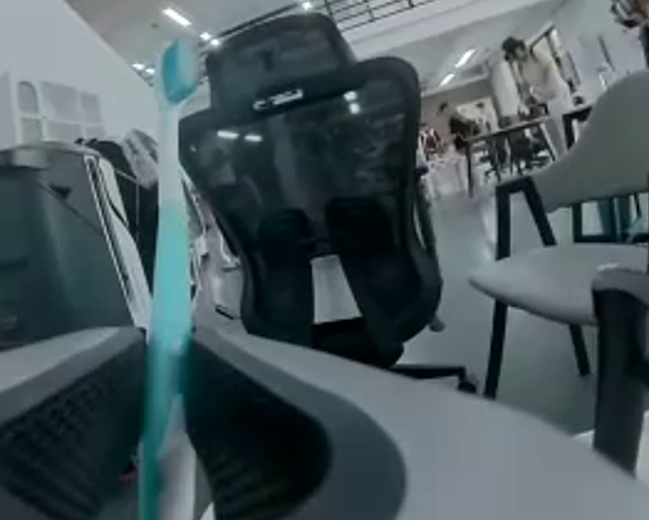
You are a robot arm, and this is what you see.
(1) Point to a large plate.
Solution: not in view
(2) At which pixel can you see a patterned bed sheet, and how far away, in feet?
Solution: no patterned bed sheet in view
